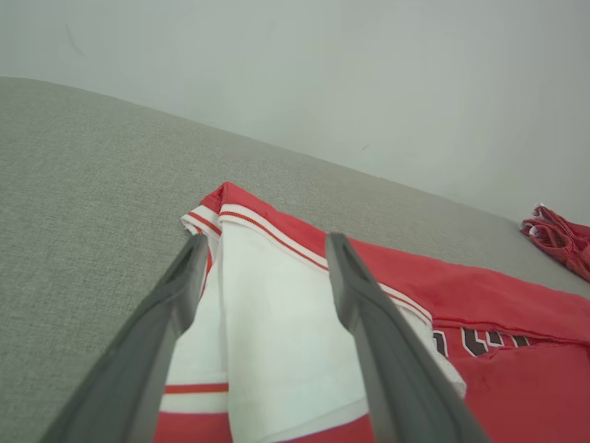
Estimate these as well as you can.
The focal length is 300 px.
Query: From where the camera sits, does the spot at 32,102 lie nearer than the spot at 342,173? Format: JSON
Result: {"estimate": true}
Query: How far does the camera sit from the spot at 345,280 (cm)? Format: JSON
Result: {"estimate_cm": 8.4}
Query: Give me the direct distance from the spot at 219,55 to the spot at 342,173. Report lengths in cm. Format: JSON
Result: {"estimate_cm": 29.6}
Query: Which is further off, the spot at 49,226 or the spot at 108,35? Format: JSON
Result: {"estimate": "spot at 108,35"}
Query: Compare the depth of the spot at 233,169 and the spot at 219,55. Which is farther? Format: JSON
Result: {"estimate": "spot at 219,55"}
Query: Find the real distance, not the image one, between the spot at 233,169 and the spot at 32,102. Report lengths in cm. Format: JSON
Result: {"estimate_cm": 21.6}
